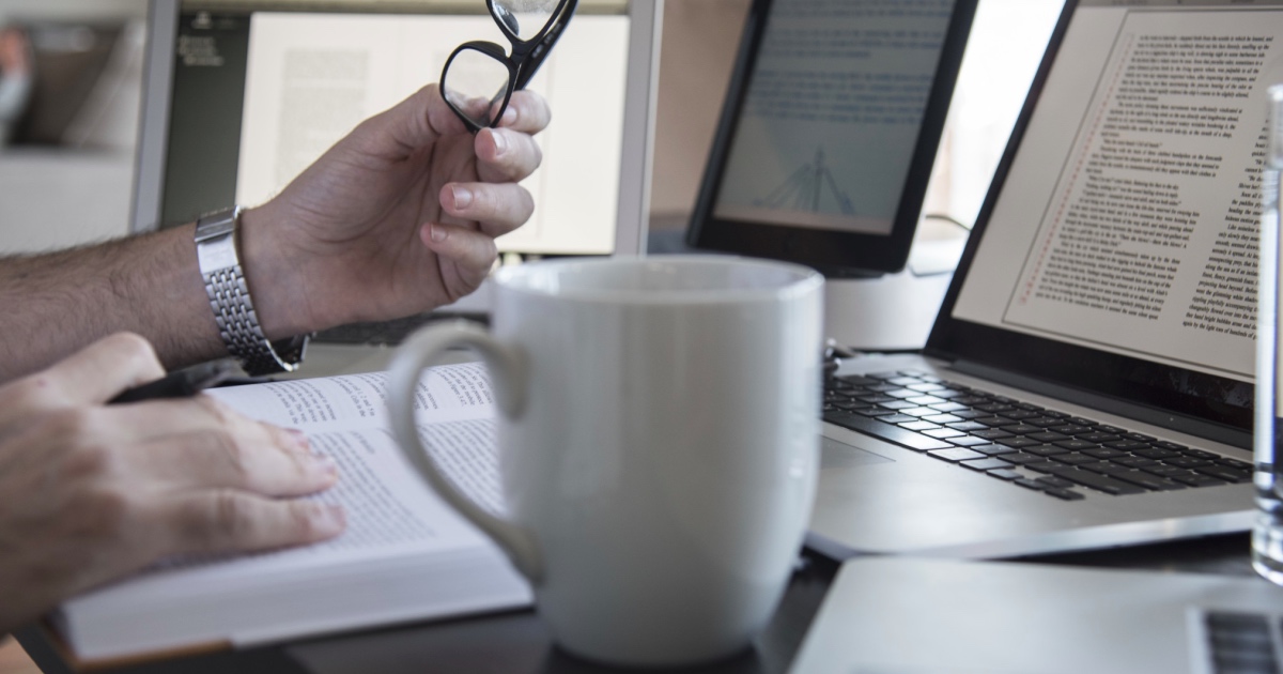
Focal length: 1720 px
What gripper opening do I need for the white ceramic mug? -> 4.0 in
